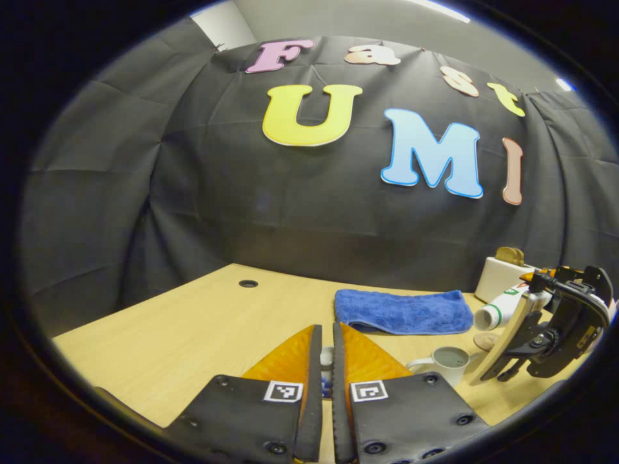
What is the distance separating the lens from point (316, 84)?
649mm

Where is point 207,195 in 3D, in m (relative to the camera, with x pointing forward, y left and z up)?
(0.723, 0.395, 0.159)

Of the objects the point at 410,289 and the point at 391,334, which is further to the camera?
the point at 410,289

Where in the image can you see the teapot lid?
[326, 357]

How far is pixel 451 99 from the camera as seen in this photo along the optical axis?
540mm

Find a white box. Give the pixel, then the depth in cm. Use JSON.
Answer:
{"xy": [500, 276], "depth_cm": 44.7}

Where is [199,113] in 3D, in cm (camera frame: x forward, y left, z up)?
(64.0, 47.4, 56.2)

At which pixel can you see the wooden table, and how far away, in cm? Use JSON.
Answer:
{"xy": [200, 335], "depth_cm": 30.2}

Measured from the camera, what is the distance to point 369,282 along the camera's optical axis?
0.70 meters

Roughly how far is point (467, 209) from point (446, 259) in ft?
0.74

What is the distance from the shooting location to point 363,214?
2.203 ft

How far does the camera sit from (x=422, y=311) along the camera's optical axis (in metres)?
0.42

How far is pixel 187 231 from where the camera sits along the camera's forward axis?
75.7cm

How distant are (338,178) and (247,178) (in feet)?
1.05

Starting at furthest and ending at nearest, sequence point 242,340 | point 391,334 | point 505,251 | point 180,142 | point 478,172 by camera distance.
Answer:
point 180,142
point 478,172
point 505,251
point 391,334
point 242,340

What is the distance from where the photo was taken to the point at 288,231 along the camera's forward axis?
72.7cm

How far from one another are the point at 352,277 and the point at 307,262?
0.17 metres

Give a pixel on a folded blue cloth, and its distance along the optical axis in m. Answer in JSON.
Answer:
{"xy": [403, 311], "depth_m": 0.431}

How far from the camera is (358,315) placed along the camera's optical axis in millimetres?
408

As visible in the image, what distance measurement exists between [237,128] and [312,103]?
302mm

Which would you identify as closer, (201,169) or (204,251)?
(201,169)
